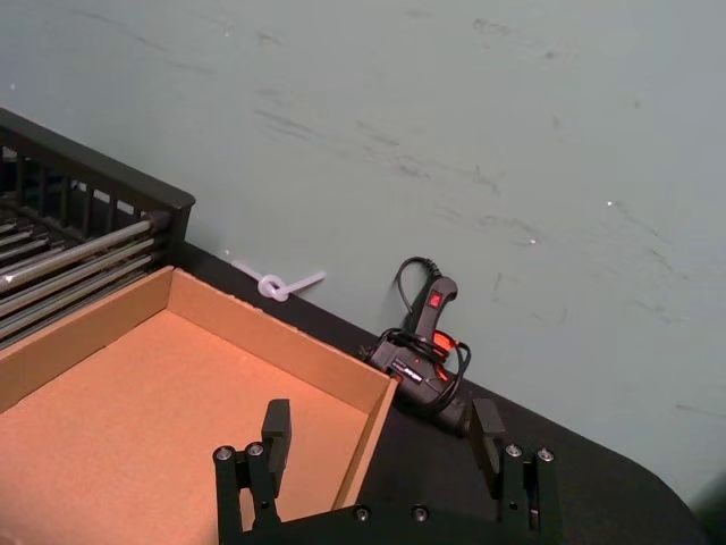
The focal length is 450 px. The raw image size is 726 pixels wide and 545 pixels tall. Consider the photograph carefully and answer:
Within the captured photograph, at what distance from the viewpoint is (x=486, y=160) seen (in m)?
0.359

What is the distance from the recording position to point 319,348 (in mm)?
338

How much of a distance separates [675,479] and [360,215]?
38.5 centimetres

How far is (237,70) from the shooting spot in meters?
0.394

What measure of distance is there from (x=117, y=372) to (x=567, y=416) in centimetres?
38.3

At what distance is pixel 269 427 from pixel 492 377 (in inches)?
12.17

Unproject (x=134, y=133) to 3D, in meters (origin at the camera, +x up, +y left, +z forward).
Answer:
(0.148, 0.235, 0.450)

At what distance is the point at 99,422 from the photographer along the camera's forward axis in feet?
0.853

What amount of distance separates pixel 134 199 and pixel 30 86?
26.1 cm

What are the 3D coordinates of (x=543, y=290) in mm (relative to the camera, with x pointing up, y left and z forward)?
(-9, -153, 384)

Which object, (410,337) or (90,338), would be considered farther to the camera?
(410,337)

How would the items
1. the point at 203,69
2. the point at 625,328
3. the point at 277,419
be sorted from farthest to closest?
the point at 203,69, the point at 625,328, the point at 277,419

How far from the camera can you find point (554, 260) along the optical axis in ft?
1.222

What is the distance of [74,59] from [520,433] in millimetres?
561

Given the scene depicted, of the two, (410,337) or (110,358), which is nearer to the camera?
(110,358)

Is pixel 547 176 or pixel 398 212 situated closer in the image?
pixel 547 176

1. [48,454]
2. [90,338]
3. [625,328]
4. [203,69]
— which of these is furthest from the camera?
[203,69]

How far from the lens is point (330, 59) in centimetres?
36.6

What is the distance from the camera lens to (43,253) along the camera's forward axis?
0.350 meters

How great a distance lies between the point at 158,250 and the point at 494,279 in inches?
10.98

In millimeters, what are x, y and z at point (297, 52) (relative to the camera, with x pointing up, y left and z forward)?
(190, 57, 373)

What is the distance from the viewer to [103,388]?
0.922ft

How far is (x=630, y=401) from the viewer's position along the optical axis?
1.308 ft
